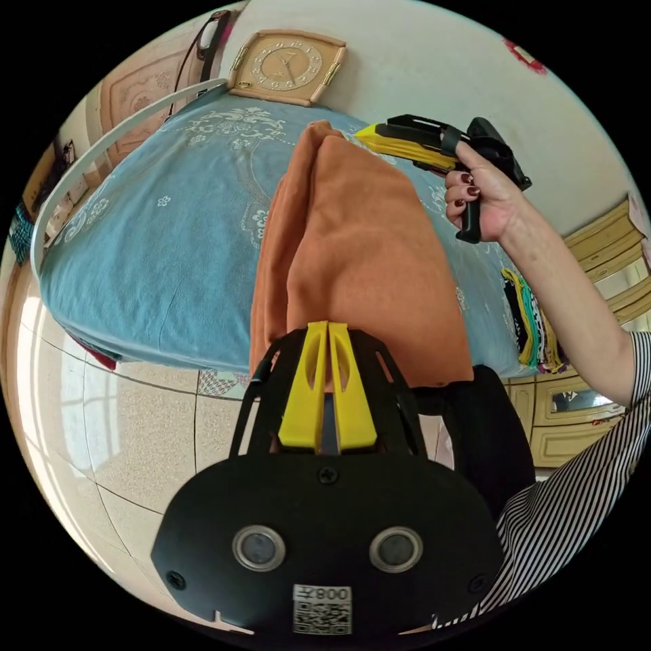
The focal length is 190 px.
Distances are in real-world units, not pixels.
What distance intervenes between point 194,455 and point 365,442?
0.984 m

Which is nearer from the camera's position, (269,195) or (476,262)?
(269,195)

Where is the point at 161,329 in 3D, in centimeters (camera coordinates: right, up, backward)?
(-21.5, 0.2, -19.0)

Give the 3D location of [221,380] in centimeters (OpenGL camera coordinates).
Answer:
(-47.7, -21.9, -75.7)

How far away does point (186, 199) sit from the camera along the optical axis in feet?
0.734

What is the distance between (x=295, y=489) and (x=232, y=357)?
21.9cm

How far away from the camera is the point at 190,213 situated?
0.731 feet

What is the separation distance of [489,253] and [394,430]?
1.055 m

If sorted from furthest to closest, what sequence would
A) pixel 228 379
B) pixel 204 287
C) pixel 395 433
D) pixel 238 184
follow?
pixel 228 379 → pixel 238 184 → pixel 204 287 → pixel 395 433

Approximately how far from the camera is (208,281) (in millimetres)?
215

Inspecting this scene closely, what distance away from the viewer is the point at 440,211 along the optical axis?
0.547m

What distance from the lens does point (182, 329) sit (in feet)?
0.653

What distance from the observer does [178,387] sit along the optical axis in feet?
2.199

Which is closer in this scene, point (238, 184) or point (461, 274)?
point (238, 184)

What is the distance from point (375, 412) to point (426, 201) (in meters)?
0.739

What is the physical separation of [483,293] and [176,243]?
816 mm

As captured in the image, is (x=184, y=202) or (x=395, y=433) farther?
(x=184, y=202)

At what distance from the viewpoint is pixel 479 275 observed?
535 millimetres

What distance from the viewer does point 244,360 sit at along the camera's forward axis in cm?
23.6

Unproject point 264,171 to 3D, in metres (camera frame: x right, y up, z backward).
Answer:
(-0.133, 0.332, -0.298)

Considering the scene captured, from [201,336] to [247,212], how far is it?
0.684 ft

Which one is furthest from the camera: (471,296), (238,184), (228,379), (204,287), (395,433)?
(228,379)

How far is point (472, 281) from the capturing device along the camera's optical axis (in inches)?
19.55
